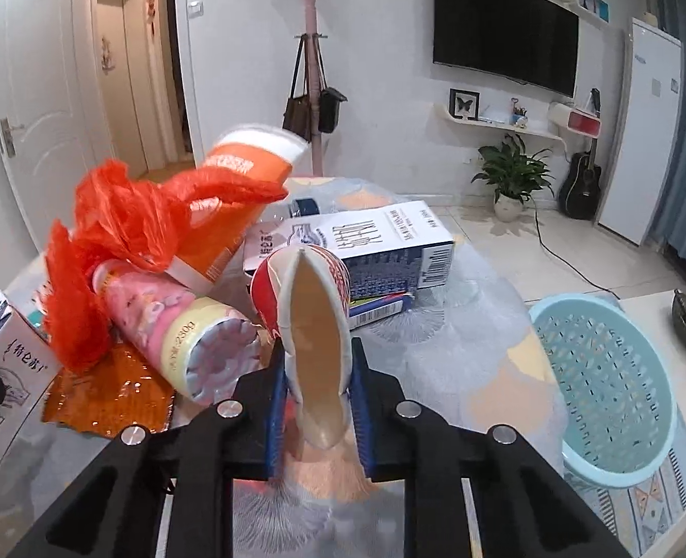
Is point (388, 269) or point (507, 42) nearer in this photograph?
point (388, 269)

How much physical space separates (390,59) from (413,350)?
1696 millimetres

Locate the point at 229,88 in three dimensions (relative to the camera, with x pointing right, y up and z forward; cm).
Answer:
(-58.6, 101.5, 139.2)

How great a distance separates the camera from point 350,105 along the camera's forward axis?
152.7 centimetres

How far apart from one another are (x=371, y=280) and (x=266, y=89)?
1635 mm

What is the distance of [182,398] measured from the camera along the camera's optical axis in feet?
0.539

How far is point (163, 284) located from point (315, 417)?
4.54 inches

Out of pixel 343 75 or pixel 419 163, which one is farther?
pixel 419 163

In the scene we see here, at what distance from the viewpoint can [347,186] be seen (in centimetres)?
36.4

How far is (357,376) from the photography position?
97mm

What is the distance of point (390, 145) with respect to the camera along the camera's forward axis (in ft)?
5.545

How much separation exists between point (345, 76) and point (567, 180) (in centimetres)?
177.1

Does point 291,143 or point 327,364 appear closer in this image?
point 327,364

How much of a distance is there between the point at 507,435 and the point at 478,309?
0.532 feet

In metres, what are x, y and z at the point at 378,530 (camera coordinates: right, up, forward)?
(0.019, -0.117, 0.113)

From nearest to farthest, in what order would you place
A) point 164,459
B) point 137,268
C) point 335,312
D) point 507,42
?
point 164,459 → point 335,312 → point 137,268 → point 507,42

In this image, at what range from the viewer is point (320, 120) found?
1.333 metres

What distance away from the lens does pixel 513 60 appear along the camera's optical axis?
131.3 cm

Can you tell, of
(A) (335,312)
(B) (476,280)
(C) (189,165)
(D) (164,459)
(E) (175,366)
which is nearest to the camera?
(D) (164,459)

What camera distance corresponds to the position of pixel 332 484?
0.132 meters

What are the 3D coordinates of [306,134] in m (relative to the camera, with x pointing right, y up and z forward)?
(-0.159, 0.658, 1.342)

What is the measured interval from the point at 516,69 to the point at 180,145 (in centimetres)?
309.6

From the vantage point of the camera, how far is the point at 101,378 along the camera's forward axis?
0.515 ft
